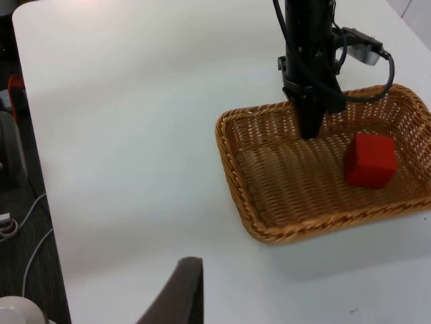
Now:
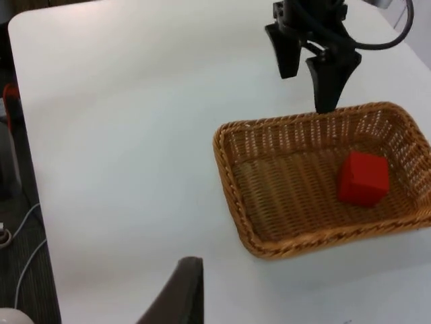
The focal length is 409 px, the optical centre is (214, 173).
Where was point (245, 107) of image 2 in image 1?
[249, 92]
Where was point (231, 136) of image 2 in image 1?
[234, 124]
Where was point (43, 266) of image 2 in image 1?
[50, 255]
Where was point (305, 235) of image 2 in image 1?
[310, 219]
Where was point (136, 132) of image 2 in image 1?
[138, 118]
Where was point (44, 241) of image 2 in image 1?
[51, 231]
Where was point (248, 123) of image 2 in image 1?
[249, 110]
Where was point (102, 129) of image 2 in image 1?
[104, 115]
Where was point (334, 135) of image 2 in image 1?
[340, 119]
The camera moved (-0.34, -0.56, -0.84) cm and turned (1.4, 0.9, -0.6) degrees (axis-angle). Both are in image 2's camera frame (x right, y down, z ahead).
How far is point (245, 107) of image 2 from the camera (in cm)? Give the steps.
Match in image 1: (249, 92)
Lens distortion: small
Without the rotation = (249, 92) rotated by (-1.4, -0.9, 0.6) degrees = (243, 103)
Shift in y = 103 - 107 = -4 px, too small to triangulate
Estimated depth ~ 65.9 cm
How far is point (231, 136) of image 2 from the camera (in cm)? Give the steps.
Match in image 1: (234, 124)
Lens distortion: small
Without the rotation = (234, 124) rotated by (-1.4, -0.9, 0.6) degrees = (228, 134)
Shift in x = 228 - 231 = -3 px, too small to triangulate
Estimated depth ~ 55.6 cm
